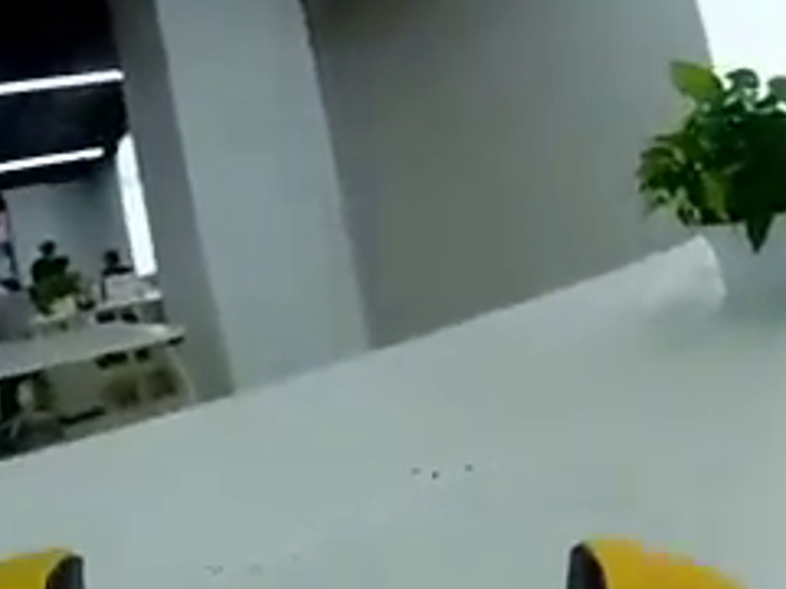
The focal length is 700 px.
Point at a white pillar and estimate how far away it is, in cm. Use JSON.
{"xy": [221, 76], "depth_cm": 255.4}
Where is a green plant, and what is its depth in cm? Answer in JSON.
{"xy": [751, 152], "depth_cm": 77.4}
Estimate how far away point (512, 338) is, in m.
1.05
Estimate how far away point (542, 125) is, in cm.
241.8
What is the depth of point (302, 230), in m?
2.66
